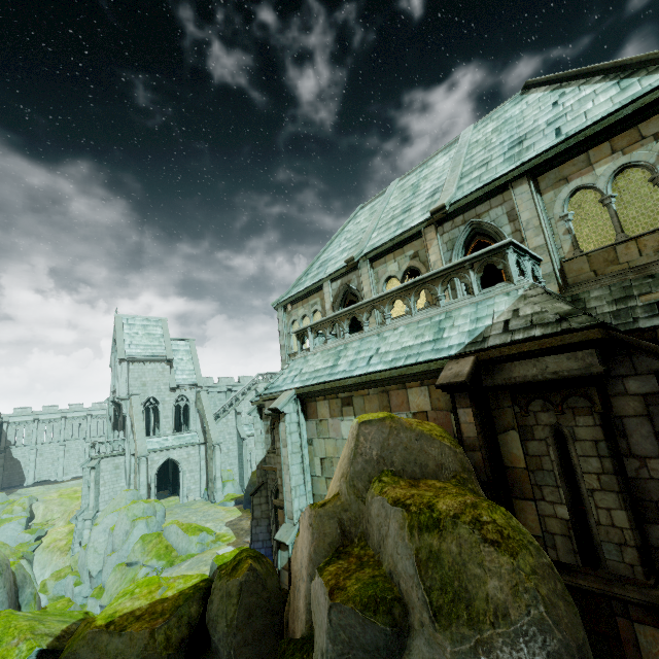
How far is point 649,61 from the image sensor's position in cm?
870

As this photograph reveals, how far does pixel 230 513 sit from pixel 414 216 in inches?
1131

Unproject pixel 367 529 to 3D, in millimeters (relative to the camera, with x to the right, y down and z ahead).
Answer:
(671, 3578, 5887)

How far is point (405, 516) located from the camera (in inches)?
187

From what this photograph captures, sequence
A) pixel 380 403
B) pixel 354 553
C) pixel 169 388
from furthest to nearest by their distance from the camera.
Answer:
pixel 169 388
pixel 380 403
pixel 354 553

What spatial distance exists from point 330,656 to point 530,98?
1791 centimetres

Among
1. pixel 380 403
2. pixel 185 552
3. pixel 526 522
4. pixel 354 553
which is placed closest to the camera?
pixel 354 553

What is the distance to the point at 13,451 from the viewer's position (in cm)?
5378

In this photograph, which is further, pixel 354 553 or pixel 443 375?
pixel 443 375

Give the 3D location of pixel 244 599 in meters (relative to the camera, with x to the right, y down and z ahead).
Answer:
(-1.73, 5.51, 6.72)

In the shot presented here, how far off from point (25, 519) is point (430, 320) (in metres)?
55.5

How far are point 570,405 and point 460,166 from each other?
10601 millimetres

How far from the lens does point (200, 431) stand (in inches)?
1503

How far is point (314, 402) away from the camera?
464 inches

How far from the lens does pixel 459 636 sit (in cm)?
367

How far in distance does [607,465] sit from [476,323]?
3526mm

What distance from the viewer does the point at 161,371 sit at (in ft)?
123

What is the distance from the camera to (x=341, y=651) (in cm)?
446

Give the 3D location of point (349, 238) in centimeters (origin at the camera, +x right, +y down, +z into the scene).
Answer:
(114, -516, 1867)

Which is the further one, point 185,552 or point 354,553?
point 185,552

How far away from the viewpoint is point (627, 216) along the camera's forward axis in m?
18.0

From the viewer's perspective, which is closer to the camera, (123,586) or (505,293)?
(505,293)

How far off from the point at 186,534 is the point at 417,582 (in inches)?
899
